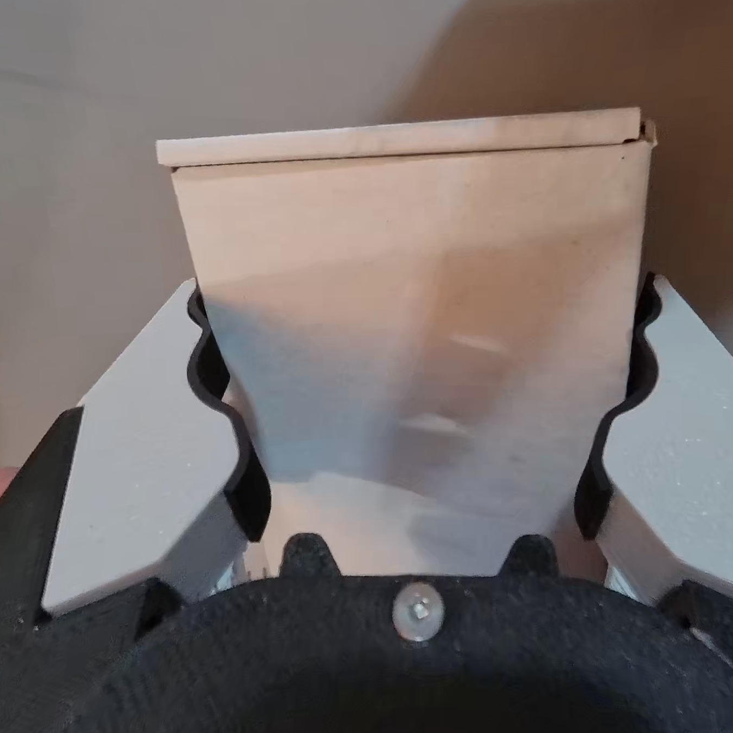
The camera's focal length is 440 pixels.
Depth to the point at 71,85, please. Report lengths in cm. Roughly is fine. approximately 20 cm
Depth of the point at 396,210 from the viewer, in cm? Roughly is fine. approximately 9 cm
what is distance of the point at 189,118 to the camera
Report lengths in cm. Roughly is fine. approximately 19 cm
